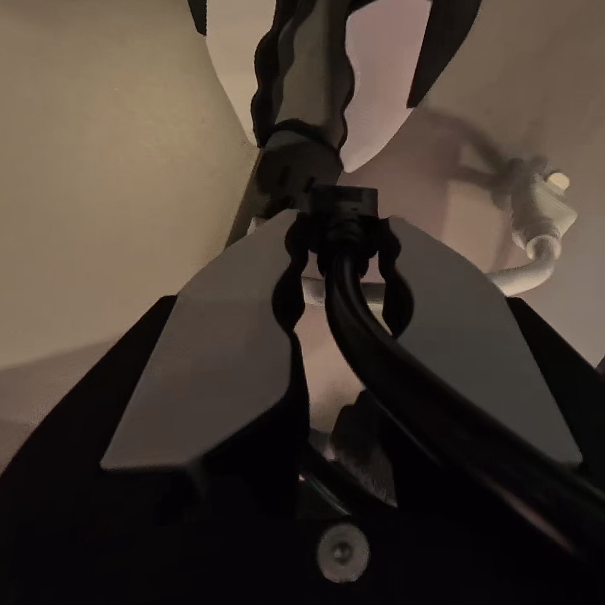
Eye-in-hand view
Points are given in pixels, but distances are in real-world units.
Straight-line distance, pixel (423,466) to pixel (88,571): 47 millimetres.
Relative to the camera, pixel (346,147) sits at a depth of 181 millimetres.
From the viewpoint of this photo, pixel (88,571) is 57 millimetres away.
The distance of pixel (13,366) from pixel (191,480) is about 245 millimetres.
